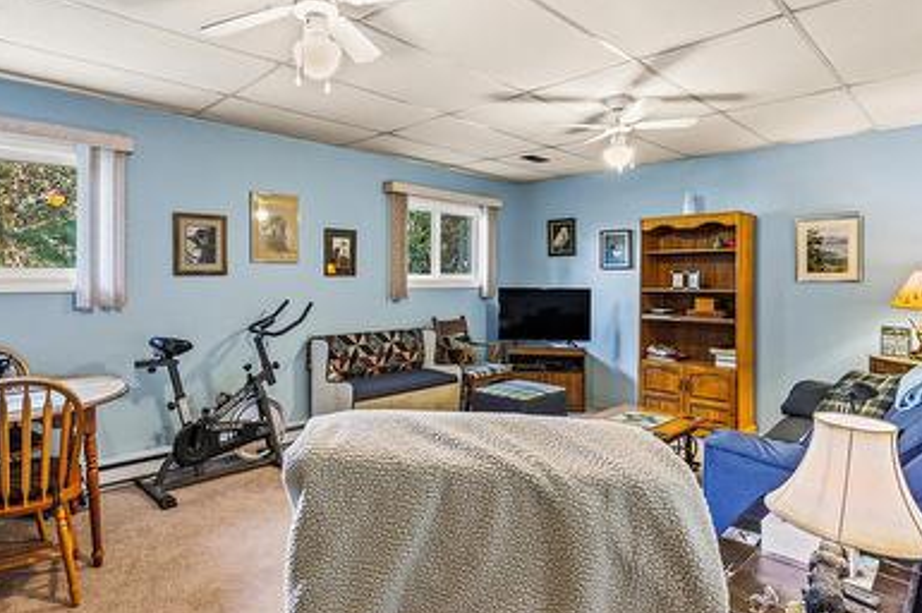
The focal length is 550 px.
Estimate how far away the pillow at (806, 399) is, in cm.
369.9
